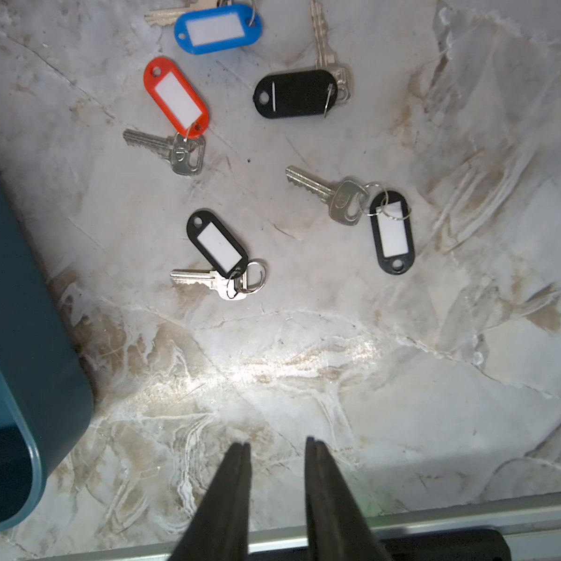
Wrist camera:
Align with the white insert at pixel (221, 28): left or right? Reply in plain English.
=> Hmm, left.
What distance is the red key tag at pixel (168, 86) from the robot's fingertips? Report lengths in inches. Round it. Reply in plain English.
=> The fingertips are 8 inches from the red key tag at pixel (168, 86).
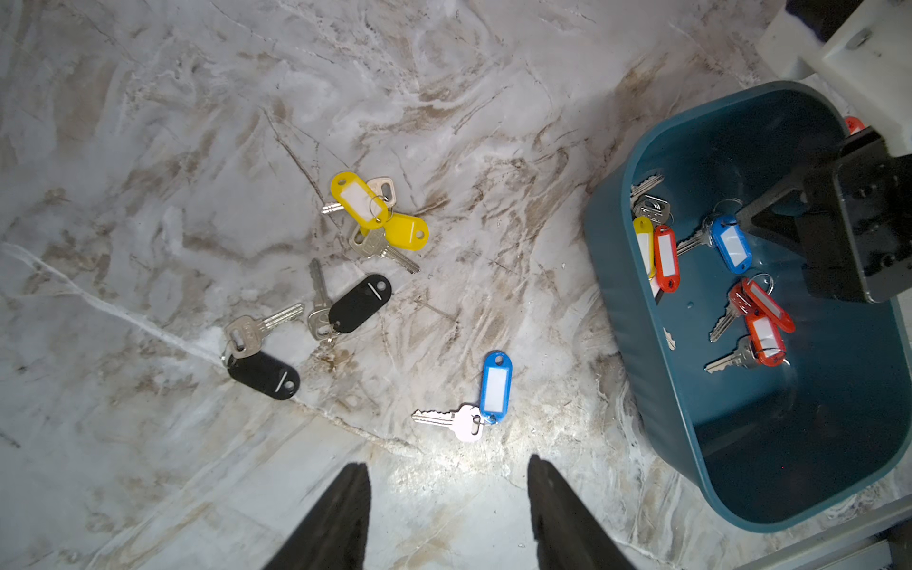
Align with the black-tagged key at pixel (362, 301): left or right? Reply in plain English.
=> Hmm, left.
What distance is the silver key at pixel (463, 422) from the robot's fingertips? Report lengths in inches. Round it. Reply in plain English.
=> The fingertips are 6 inches from the silver key at pixel (463, 422).
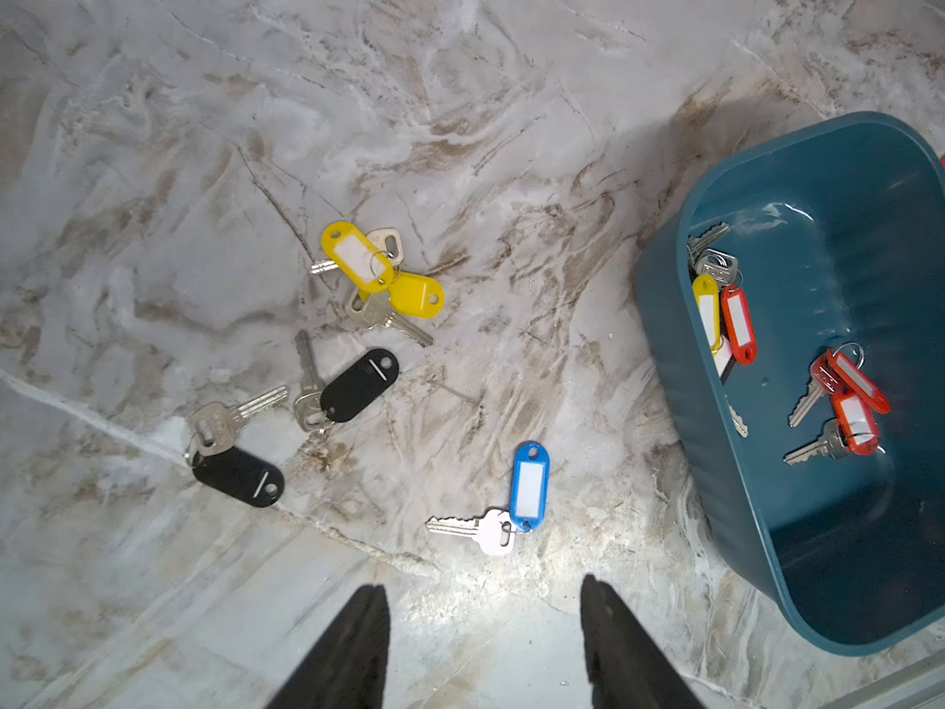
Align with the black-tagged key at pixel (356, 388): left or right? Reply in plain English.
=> Hmm, left.
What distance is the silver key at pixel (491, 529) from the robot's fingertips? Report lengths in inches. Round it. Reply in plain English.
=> The fingertips are 6 inches from the silver key at pixel (491, 529).
